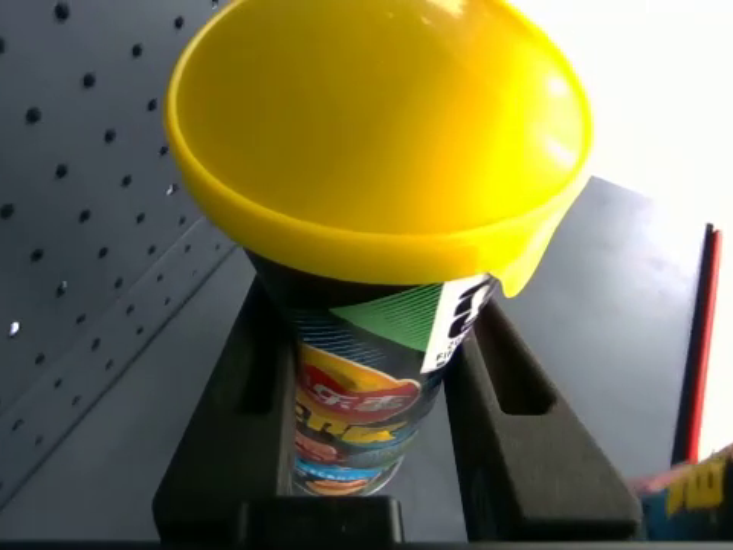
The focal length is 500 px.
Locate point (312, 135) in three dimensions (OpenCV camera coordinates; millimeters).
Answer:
(-7, -17, 62)

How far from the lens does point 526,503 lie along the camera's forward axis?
0.064 metres

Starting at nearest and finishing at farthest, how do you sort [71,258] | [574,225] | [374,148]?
1. [374,148]
2. [71,258]
3. [574,225]

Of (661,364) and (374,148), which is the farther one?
(661,364)

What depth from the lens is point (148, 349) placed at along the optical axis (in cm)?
29.5

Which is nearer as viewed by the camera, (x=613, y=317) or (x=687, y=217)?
(x=613, y=317)

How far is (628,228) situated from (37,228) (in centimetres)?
38.7

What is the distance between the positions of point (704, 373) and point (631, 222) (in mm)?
127

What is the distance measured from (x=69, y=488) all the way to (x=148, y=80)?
20.8cm

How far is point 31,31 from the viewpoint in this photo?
172 millimetres

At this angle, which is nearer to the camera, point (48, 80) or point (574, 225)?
point (48, 80)

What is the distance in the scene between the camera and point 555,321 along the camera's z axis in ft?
1.096

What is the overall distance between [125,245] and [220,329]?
0.261ft

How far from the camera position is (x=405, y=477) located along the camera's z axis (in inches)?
10.39

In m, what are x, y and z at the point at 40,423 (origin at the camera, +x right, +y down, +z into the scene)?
(-0.171, 0.078, 0.248)

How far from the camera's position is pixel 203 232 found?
32.1cm

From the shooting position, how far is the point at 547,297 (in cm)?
34.7

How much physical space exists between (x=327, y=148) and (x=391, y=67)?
0.049 feet

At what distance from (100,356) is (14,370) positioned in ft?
0.173

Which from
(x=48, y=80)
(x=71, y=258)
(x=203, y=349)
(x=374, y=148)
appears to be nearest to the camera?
(x=374, y=148)

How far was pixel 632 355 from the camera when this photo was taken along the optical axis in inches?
12.67

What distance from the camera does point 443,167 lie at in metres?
0.061

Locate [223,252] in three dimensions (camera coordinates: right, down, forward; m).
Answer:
(-0.102, -0.015, 0.350)
